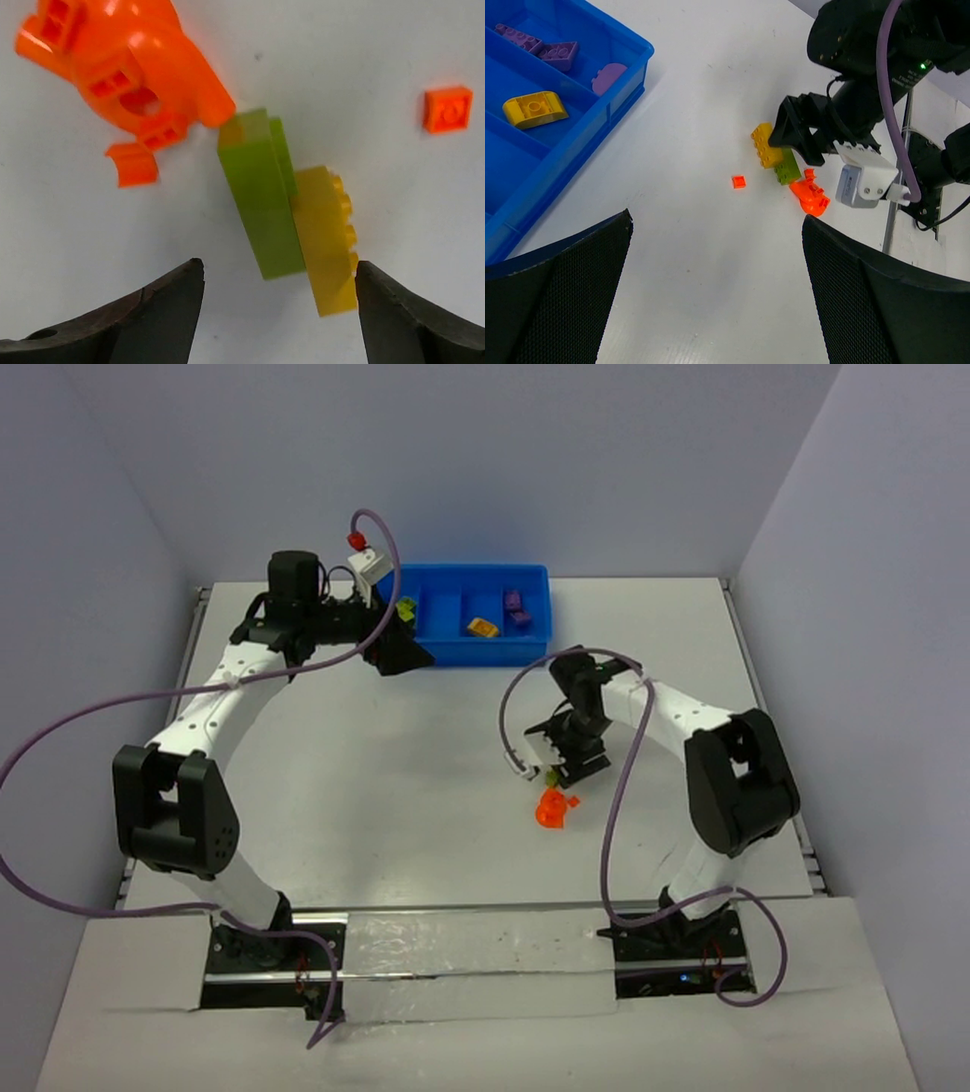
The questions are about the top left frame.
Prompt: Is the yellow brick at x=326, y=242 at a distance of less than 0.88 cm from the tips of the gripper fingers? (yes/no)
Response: No.

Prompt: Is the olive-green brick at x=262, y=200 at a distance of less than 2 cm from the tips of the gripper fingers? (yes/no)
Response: No.

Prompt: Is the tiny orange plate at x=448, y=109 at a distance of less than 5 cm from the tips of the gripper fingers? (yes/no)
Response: No.

